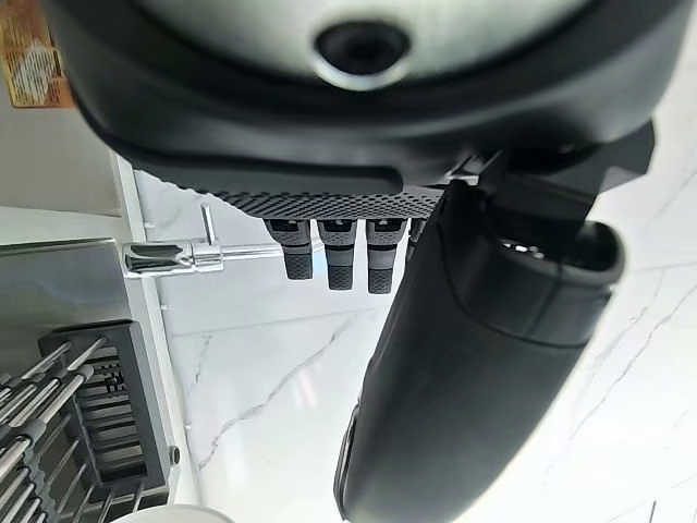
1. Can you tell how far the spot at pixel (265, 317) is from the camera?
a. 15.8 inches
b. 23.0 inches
b.
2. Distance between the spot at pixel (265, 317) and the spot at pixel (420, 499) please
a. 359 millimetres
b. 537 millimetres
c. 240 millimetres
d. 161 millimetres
b.
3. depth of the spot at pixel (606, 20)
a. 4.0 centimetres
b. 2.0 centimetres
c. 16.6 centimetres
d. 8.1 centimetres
a.
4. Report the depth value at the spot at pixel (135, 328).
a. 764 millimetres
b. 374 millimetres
b.
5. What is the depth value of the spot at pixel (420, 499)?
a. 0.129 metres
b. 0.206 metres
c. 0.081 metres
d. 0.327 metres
c.
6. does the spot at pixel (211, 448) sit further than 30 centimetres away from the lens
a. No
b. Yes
b.
